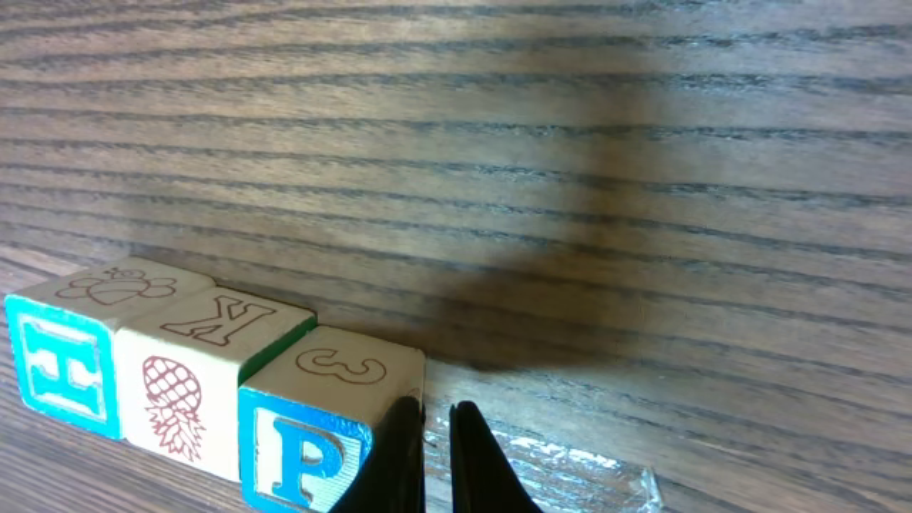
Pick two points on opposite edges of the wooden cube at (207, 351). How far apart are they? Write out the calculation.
Actual span ≈ 4.0 cm
Endpoints: (169, 456), (231, 289)
Span in pixels = √((231 − 169)² + (456 − 289)²) = 178 px
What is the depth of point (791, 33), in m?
0.077
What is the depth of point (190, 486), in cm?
15.0
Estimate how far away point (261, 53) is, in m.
0.103
